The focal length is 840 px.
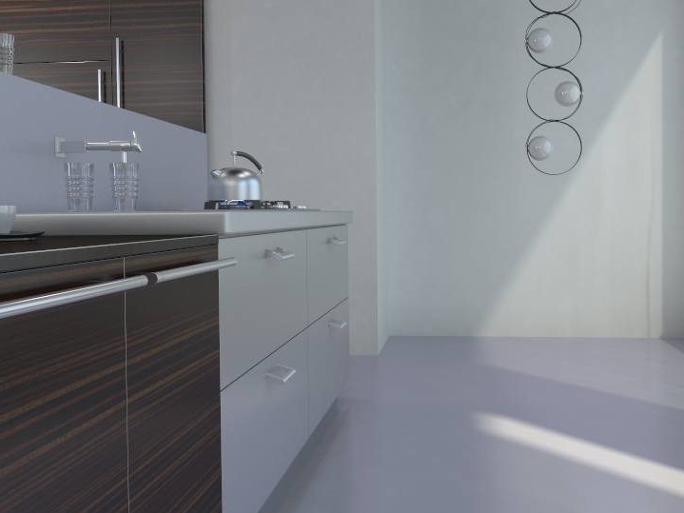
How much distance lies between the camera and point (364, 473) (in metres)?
2.93

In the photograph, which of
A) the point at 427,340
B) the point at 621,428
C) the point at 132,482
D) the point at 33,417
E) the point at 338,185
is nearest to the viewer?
the point at 33,417

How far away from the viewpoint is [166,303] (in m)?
1.60

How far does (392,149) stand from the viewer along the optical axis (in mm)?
6120

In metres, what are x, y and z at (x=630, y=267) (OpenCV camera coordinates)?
(2.04, 0.08, 5.93)

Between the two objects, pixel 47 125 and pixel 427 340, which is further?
pixel 427 340

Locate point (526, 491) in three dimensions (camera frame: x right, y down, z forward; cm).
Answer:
(59, 75, 272)

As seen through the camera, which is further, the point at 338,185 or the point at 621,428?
the point at 338,185

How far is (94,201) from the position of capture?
2923 millimetres

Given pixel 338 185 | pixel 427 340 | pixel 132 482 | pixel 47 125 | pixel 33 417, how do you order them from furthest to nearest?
pixel 427 340 → pixel 338 185 → pixel 47 125 → pixel 132 482 → pixel 33 417

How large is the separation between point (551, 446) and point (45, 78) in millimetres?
4020

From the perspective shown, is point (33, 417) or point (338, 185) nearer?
point (33, 417)

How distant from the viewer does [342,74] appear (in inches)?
208

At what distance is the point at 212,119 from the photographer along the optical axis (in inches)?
213

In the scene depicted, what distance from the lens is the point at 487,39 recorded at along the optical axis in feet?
19.6

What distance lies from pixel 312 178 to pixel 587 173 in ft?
6.61

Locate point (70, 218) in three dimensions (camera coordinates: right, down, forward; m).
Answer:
(-0.64, -0.09, 1.99)

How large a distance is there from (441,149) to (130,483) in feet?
16.1

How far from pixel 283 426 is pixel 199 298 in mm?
944

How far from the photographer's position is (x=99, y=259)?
133 centimetres

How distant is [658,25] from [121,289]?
546 cm

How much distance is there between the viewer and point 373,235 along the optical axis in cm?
531

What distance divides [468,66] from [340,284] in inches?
110
